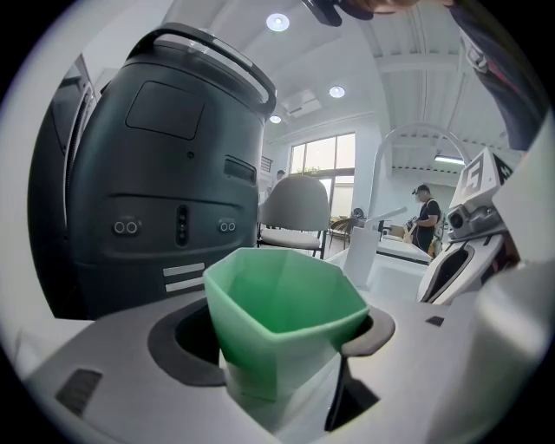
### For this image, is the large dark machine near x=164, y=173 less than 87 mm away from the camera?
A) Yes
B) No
B

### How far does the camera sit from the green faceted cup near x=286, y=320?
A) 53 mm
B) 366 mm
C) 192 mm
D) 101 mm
D

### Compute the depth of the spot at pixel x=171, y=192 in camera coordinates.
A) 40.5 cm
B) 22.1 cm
B

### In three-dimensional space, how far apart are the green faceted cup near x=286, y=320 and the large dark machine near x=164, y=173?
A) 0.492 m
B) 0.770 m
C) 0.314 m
C

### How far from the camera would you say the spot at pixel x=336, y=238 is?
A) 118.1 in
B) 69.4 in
A

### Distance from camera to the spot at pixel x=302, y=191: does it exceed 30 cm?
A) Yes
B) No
A

